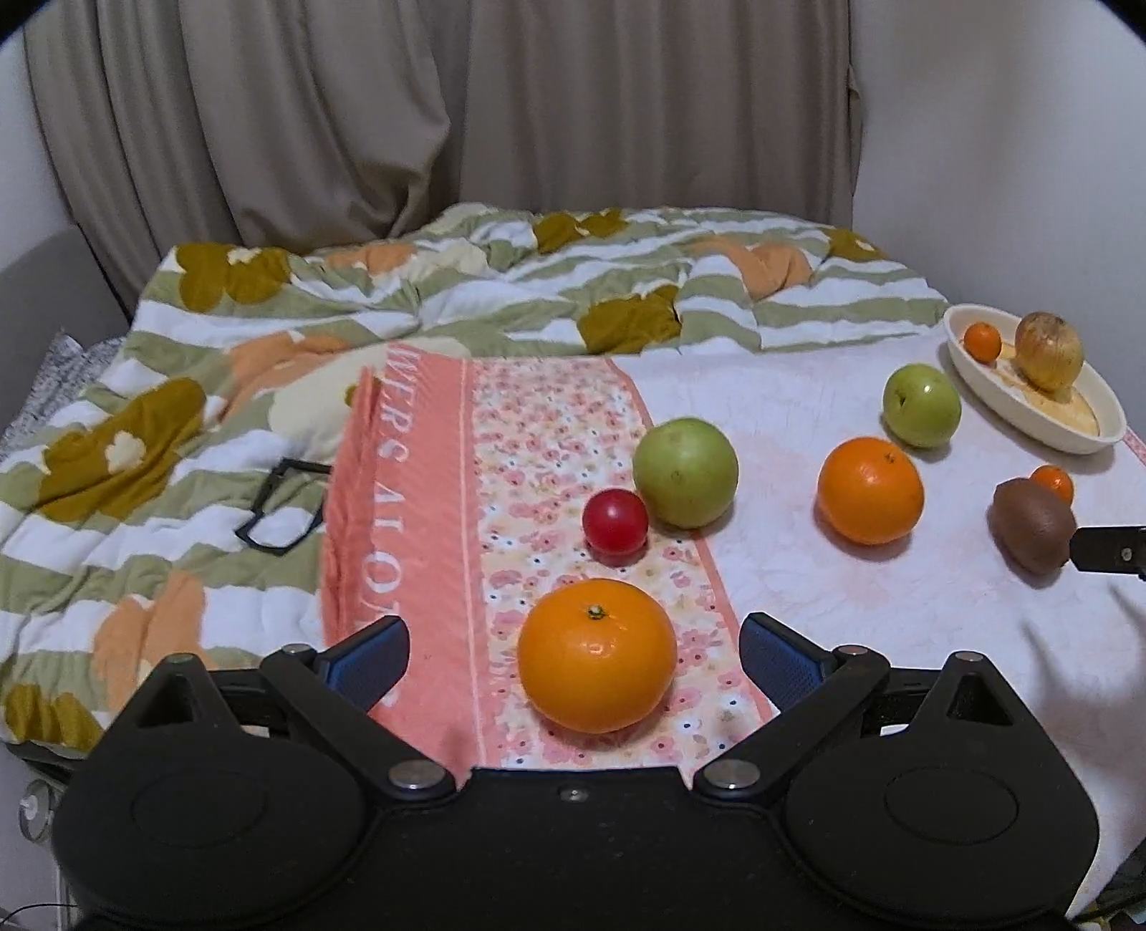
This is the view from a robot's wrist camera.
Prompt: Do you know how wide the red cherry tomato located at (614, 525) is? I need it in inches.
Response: 1.2 inches

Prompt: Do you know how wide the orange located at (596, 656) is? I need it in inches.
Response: 2.3 inches

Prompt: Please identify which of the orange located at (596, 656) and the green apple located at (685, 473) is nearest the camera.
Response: the orange

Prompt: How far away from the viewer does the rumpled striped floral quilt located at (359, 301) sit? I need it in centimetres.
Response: 83.3 centimetres

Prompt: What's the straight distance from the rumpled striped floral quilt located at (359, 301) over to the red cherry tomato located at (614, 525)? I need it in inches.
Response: 31.1 inches

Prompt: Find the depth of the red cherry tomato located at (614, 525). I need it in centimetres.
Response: 24.5 centimetres

